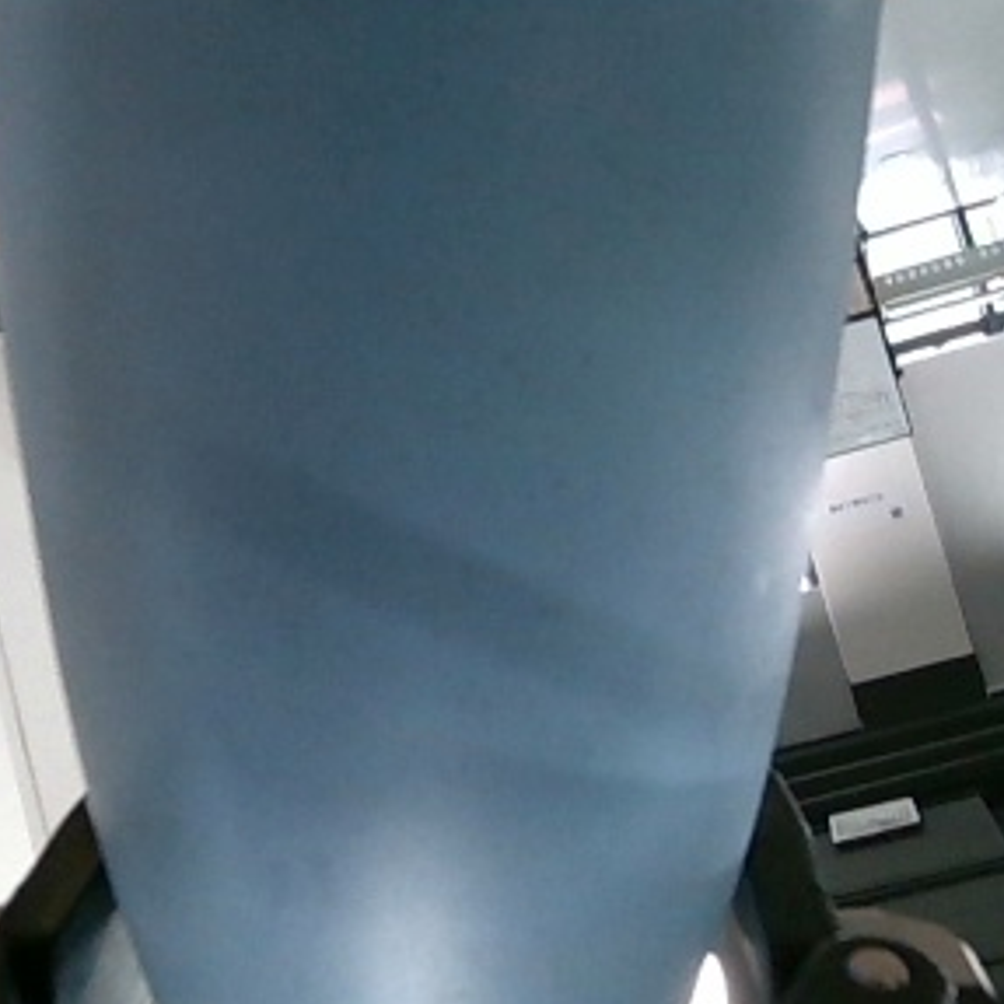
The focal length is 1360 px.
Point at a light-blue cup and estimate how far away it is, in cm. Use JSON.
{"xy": [418, 508], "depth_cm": 9.6}
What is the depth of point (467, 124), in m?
0.086
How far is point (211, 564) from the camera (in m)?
0.100
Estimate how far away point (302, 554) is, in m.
0.098
